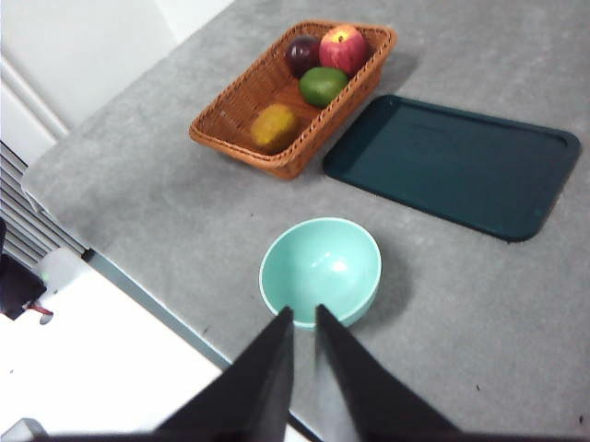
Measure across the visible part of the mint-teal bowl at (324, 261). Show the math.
Real size ≈ 12.1 cm
Edge pixels: (260, 273), (380, 273)
Size in the image = 380 − 260 = 120 px
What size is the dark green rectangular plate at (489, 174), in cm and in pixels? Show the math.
Real size ≈ 27.0 cm
Edge pixels: (355, 122), (558, 194)
Size in the image = √((558 − 355)² + (194 − 122)²) = 215 px
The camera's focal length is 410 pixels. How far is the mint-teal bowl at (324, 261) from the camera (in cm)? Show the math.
Distance from the camera = focal length × real size / size in the image = 410 × 12.1 / 120 = 41.3 cm
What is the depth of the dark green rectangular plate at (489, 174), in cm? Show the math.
Distance from the camera = focal length × real size / size in the image = 410 × 27.0 / 215 = 51.5 cm
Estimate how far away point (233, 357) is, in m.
0.43
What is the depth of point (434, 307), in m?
0.40
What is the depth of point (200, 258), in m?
0.52
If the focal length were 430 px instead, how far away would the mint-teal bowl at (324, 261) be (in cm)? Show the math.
Distance from the camera = focal length × real size / size in the image = 430 × 12.1 / 120 = 43.4 cm
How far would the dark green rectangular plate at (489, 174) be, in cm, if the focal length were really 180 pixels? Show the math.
Distance from the camera = focal length × real size / size in the image = 180 × 27.0 / 215 = 22.6 cm
